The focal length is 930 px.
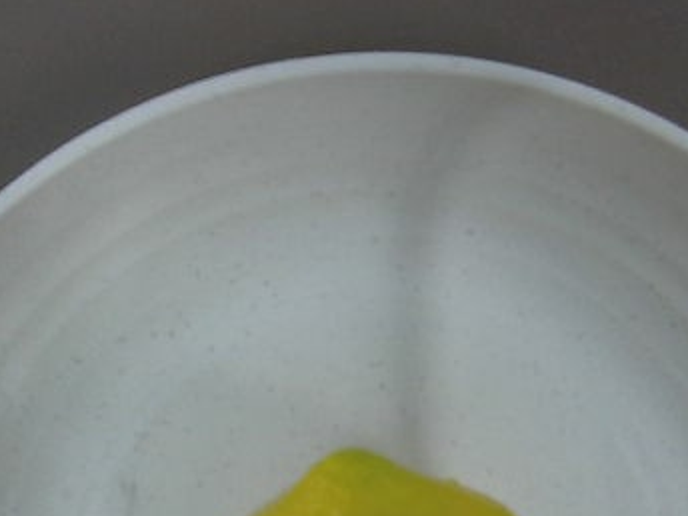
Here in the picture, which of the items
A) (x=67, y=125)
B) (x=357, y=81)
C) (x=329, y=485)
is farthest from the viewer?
(x=67, y=125)

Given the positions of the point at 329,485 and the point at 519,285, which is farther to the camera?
the point at 519,285

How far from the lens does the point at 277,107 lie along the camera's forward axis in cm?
16.0

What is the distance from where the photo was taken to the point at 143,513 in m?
0.174

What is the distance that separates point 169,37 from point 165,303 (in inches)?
2.00

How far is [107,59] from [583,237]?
9.5cm

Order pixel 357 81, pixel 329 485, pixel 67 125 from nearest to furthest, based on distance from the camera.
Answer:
1. pixel 329 485
2. pixel 357 81
3. pixel 67 125

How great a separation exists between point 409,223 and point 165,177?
4.5 centimetres

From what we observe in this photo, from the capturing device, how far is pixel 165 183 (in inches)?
6.49

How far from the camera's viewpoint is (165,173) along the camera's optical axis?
0.536 feet

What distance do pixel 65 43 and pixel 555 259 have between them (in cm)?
10.1

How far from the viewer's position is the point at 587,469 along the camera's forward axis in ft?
0.578

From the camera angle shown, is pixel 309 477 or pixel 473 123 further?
pixel 473 123

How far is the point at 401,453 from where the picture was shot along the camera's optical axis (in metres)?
0.176

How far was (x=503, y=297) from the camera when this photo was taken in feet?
0.576

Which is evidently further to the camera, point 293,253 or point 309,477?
point 293,253

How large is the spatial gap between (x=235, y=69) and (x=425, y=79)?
4.2 centimetres

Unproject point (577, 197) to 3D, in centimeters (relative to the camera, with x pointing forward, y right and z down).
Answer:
(16.9, 4.1, -1.1)

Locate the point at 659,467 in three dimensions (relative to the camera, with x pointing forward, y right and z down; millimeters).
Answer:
(176, 60, 40)

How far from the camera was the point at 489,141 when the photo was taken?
0.165m

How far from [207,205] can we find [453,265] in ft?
0.153

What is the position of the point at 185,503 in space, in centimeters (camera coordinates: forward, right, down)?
(17.4, -3.0, 4.7)

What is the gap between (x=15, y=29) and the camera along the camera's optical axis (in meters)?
0.180
